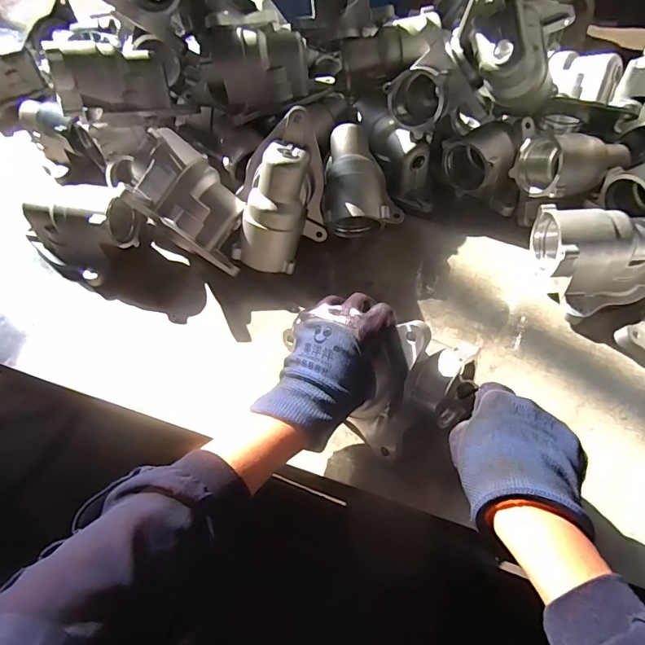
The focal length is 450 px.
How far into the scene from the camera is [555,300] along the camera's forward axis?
0.542 meters

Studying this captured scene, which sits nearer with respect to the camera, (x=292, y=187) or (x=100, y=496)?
(x=100, y=496)

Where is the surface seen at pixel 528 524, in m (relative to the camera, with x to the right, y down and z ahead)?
(0.132, 0.130, 0.291)

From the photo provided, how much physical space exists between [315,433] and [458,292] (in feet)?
0.926

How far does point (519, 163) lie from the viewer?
578 millimetres

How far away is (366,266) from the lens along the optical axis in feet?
1.952

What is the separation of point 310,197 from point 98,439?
2.357 feet

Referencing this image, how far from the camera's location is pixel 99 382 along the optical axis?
0.511 meters

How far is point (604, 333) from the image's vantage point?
510 millimetres

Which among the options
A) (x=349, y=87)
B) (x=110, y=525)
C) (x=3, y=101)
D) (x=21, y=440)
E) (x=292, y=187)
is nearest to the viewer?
(x=110, y=525)

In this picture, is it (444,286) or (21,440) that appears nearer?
(444,286)

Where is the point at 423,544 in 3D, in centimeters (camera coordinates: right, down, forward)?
(13.3, 29.3, 60.0)

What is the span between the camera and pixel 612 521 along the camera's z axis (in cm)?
39.6

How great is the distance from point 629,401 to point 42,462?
3.241 feet

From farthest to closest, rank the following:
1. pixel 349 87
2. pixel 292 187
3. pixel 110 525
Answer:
1. pixel 349 87
2. pixel 292 187
3. pixel 110 525

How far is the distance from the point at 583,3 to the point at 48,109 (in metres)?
0.990

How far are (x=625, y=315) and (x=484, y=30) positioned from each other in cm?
35.6

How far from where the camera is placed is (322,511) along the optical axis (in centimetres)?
60.2

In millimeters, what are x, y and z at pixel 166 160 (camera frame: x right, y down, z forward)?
(-182, -189, 530)

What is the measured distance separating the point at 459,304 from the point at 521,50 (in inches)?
11.00

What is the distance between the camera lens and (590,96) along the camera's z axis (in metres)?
0.583

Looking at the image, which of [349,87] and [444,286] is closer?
[444,286]

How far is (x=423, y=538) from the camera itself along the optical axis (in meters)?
0.603
